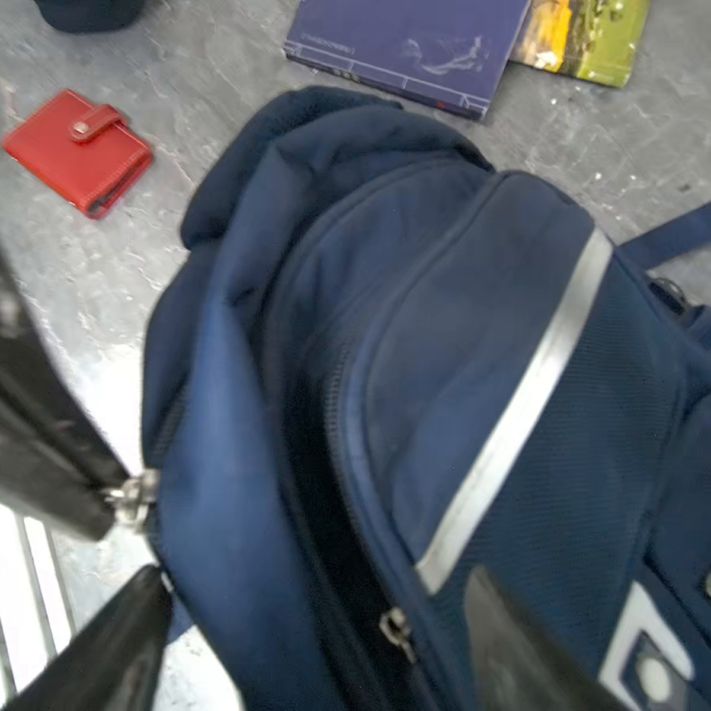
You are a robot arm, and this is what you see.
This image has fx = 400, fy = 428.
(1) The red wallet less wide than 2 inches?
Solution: No
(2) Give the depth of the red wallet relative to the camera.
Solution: 13.0 inches
